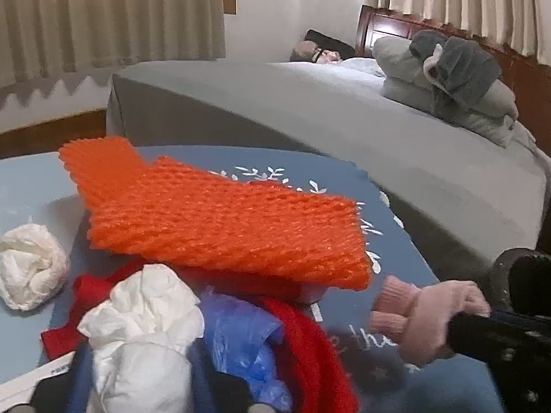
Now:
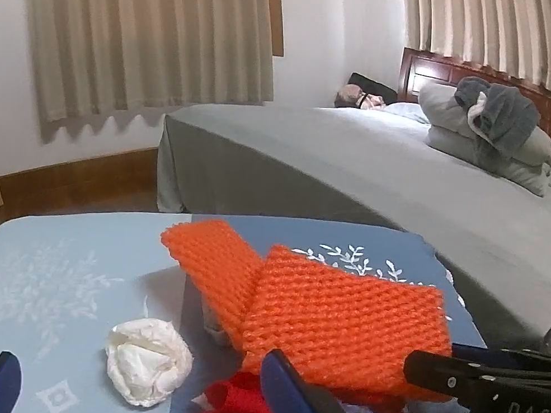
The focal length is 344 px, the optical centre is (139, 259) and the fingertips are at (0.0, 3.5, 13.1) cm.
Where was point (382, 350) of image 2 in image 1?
[264, 238]
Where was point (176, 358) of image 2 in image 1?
[49, 258]
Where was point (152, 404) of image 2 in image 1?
[32, 307]
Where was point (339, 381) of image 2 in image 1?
[201, 258]
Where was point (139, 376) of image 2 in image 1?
[13, 277]
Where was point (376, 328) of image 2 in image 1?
[260, 221]
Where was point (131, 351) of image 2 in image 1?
[8, 254]
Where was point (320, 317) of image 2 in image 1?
[191, 208]
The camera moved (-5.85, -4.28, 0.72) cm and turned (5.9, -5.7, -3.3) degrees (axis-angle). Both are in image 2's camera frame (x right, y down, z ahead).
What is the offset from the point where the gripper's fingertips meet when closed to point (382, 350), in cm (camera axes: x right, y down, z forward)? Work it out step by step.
Match in image 1: (264, 238)
Lens distortion: too large to triangulate
Depth by eye ≈ 15.3 cm
Right of the camera ≈ 13.7 cm
Down from the camera ≈ 5.1 cm
From the fingertips = (right, down, depth) - fingertips = (13.7, 5.1, 15.3) - (0.0, 3.5, 13.1) = (13.7, 1.6, 2.2) cm
Would the fingertips close on that exact spot? no
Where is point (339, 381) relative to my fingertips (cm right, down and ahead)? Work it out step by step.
Match in image 1: (201, 258)
Lens distortion: too large to triangulate
Depth by eye ≈ 14.9 cm
Right of the camera ≈ 10.4 cm
Down from the camera ≈ 6.4 cm
From the fingertips = (right, down, depth) - fingertips = (10.4, 6.4, 14.9) - (0.0, 3.5, 13.1) = (10.4, 2.9, 1.8) cm
Would the fingertips close on that exact spot? no
